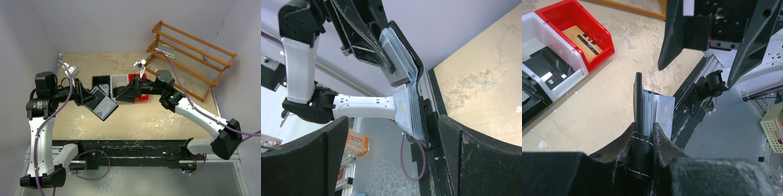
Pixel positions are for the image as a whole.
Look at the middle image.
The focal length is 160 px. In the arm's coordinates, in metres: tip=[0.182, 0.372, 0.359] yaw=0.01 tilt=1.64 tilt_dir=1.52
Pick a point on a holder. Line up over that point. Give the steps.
Holder: pixel (413, 69)
Going straight down, the gripper lands at: (517, 190)
Offset right in the image ≈ 0.025 m (measured parallel to the ground, though from here the point appears left of the landing spot)
Offset up in the image ≈ 0.058 m
Image right, in the arm's axes = (cos(yaw), sin(yaw)) = (cos(0.01), sin(0.01)) = (1.000, 0.010)
Image up, in the arm's axes = (-sin(yaw), cos(yaw)) = (-0.010, 1.000)
Move = offset right · image right + offset up · image up = 0.025 · (1.000, 0.010) + 0.058 · (-0.010, 1.000) = (0.024, 0.058) m
Target = tip + move = (0.182, 0.372) + (0.024, 0.058) = (0.206, 0.430) m
Distance to move = √(0.024² + 0.058²) = 0.063 m
Already lined up (within 0.02 m)? 0.063 ≥ 0.02, so no
